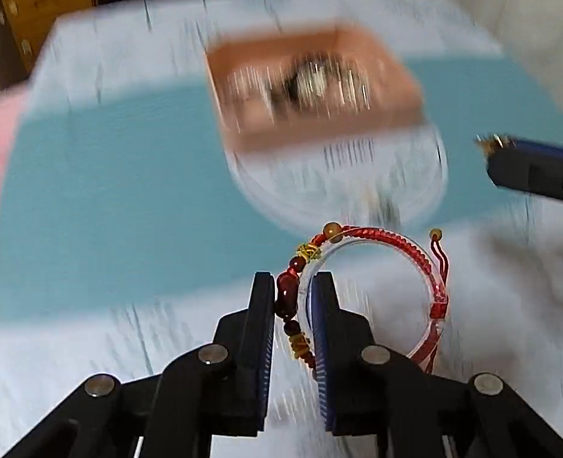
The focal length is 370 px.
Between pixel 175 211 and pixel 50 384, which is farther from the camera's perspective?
pixel 175 211

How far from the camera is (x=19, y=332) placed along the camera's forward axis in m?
0.21

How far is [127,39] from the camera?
1.270 ft

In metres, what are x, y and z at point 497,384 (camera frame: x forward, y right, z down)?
(0.066, 0.047, 0.036)

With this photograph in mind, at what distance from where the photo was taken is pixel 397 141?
324 mm

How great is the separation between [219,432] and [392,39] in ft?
1.58

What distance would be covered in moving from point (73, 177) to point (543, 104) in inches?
22.24

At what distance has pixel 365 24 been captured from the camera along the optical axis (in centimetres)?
43.7

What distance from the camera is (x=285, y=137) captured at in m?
0.29

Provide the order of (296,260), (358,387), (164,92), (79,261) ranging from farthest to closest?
1. (164,92)
2. (79,261)
3. (296,260)
4. (358,387)

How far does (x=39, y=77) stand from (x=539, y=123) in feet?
2.06

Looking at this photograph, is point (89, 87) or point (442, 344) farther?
point (89, 87)

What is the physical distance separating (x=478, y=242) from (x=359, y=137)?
14.2cm

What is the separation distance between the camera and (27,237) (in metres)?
0.25

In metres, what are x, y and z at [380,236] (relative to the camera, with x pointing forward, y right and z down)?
(0.140, 0.039, 0.003)

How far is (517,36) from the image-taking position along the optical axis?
478 millimetres

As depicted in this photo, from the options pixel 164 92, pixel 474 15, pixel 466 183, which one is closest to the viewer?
pixel 466 183

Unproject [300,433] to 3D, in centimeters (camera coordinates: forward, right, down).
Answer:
(20.2, 1.1, 12.7)

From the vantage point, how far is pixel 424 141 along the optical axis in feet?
1.08

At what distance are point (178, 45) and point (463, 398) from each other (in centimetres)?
43.7

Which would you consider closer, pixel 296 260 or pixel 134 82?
pixel 296 260

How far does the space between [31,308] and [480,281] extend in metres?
0.34

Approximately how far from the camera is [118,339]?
0.22 m
